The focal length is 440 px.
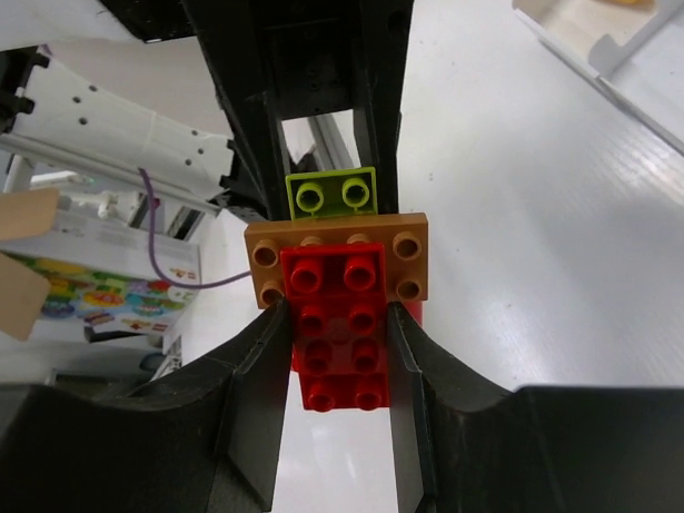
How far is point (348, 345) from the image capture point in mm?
149

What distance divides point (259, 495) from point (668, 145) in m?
0.33

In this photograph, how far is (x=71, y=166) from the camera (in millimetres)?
446

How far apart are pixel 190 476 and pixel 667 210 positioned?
0.32 m

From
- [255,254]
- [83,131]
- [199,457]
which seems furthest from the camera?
[83,131]

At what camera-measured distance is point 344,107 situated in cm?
20.5

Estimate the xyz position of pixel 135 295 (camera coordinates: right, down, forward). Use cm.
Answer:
(-39.2, 7.4, 83.7)

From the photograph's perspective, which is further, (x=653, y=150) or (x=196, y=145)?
(x=196, y=145)

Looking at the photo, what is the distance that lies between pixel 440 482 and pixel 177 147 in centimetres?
46.9

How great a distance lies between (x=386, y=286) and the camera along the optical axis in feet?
0.50

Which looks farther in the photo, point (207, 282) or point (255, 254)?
point (207, 282)

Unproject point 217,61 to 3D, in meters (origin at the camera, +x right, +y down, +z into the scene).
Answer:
(-0.041, -0.063, 0.142)

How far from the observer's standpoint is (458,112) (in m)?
0.44

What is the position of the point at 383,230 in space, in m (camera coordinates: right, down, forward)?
(0.014, -0.009, 0.147)

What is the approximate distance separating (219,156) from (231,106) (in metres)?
0.36

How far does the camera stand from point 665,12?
29.4 cm

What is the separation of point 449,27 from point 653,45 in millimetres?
240

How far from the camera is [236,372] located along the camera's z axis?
0.09m

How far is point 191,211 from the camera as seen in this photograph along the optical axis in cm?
104.0

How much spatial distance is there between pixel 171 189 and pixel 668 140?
477 millimetres

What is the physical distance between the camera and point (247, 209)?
0.52 metres

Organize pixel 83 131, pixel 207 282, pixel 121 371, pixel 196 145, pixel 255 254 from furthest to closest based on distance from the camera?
pixel 121 371 → pixel 207 282 → pixel 196 145 → pixel 83 131 → pixel 255 254

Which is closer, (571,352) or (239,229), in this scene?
(571,352)
